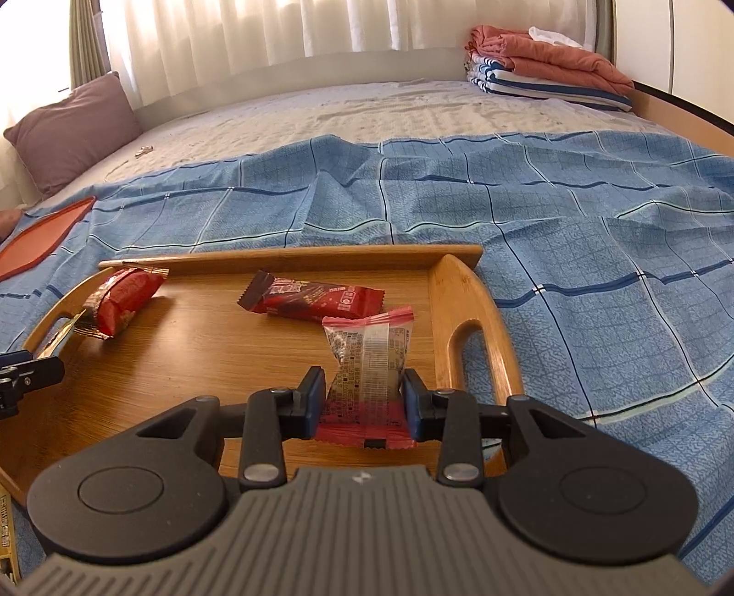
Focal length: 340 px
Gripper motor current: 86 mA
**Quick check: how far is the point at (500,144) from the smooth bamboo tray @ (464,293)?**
~33.2 centimetres

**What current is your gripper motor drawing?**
86 mA

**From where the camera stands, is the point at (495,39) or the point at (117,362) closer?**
Pretty sure it's the point at (117,362).

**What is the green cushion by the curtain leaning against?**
The cushion is mauve, not green.

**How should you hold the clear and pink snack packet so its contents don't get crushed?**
Grip it gently, with light force.

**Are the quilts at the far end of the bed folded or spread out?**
Folded and stacked.

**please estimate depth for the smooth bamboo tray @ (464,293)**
Close to 20.5 centimetres.

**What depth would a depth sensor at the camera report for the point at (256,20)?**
I'd say 101.2 centimetres.

